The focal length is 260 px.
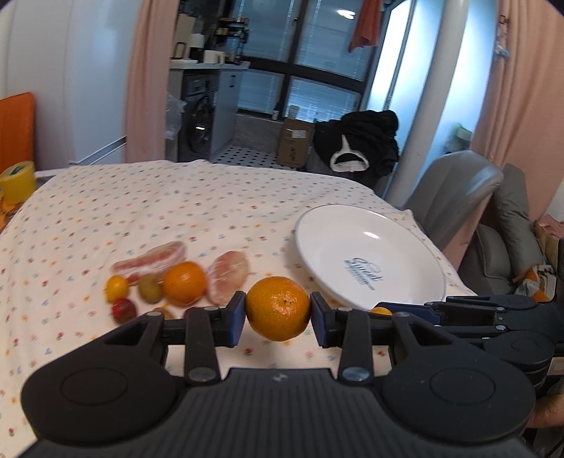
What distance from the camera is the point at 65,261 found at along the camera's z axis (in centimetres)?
23.2

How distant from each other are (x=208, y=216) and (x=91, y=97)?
0.83 m

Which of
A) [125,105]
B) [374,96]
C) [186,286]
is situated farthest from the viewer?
[374,96]

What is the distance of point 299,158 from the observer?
2.49 meters

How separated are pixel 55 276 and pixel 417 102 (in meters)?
1.54

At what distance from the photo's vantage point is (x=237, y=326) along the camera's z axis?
4.48 inches

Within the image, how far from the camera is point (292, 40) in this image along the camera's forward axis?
217.0cm

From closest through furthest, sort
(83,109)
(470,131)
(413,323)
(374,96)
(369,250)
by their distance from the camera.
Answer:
(413,323), (369,250), (83,109), (470,131), (374,96)

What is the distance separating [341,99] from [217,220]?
8.830 feet

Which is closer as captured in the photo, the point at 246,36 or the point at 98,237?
the point at 98,237

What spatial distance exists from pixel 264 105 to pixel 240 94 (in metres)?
0.29

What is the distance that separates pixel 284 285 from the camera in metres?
0.14

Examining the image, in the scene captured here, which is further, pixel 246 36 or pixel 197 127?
pixel 246 36

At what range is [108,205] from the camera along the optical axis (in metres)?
0.33

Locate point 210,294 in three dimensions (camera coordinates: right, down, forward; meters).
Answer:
(-0.065, 0.055, 0.239)

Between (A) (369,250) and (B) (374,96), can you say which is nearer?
(A) (369,250)

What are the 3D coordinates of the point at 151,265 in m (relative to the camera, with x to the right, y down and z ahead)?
(-0.130, 0.031, 0.245)

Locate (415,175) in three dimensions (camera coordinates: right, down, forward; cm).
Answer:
(70.5, -31.2, 120.9)

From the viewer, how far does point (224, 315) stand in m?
0.11

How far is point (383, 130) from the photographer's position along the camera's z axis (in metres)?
1.17

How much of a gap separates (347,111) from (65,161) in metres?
2.64

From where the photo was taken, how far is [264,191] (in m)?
0.46

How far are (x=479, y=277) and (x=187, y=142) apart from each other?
6.409 ft
